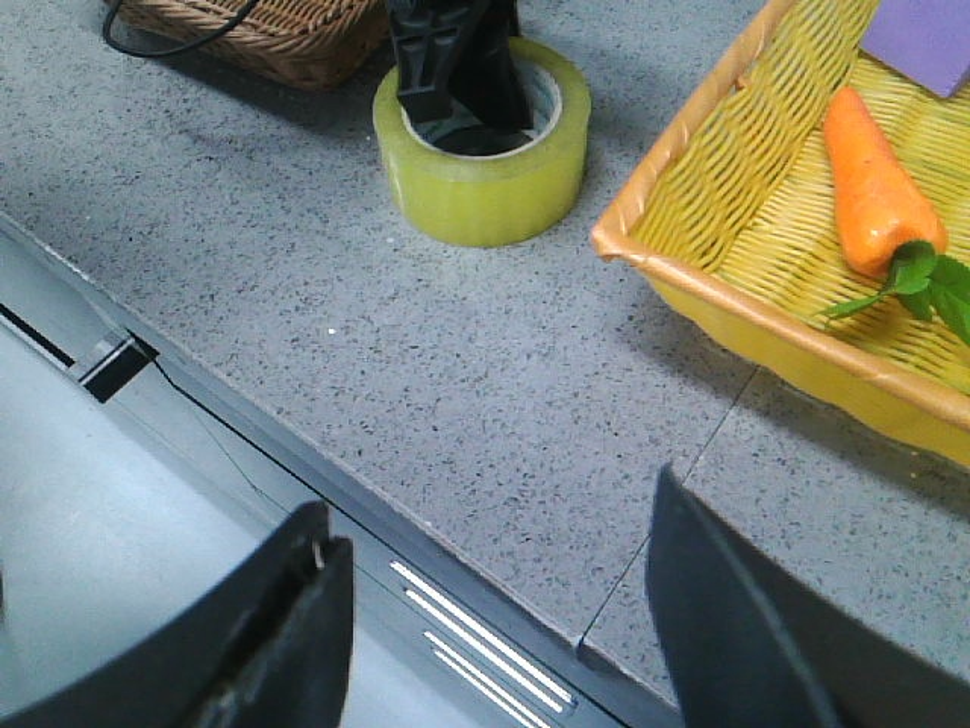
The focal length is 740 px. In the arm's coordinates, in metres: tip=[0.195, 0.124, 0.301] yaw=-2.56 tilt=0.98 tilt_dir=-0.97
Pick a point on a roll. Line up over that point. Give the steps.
Roll: at (482, 182)
Where the gripper would land: below the image
Error right in the image ~ -0.006 m
Error up in the image ~ 0.230 m
Image right, in the arm's axes = (cos(yaw), sin(yaw)) = (cos(-2.56), sin(-2.56)) = (-0.836, -0.549)
Image up, in the arm's axes = (-sin(yaw), cos(yaw)) = (0.549, -0.836)
Move = error right * image right + error up * image up = -0.006 * (-0.836, -0.549) + 0.230 * (0.549, -0.836) = (0.131, -0.189) m
New position = tip + move = (0.195, 0.124) + (0.131, -0.189) = (0.326, -0.065) m
Distance to move = sqrt(0.131**2 + (-0.189)**2) = 0.230 m
Lined up before the move (within 0.02 m)? 0.230 >= 0.02, so no
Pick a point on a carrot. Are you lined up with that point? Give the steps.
Carrot: at (879, 173)
Where the gripper would land: below the image
Error right in the image ~ 0.175 m
Error up in the image ~ 0.221 m
Image right, in the arm's axes = (cos(yaw), sin(yaw)) = (cos(-2.56), sin(-2.56)) = (-0.836, -0.549)
Image up, in the arm's axes = (-sin(yaw), cos(yaw)) = (0.549, -0.836)
Move = error right * image right + error up * image up = 0.175 * (-0.836, -0.549) + 0.221 * (0.549, -0.836) = (-0.025, -0.281) m
New position = tip + move = (0.195, 0.124) + (-0.025, -0.281) = (0.170, -0.157) m
Distance to move = sqrt((-0.025)**2 + (-0.281)**2) = 0.282 m
Lined up (within 0.02 m)? 0.282 >= 0.02, so no
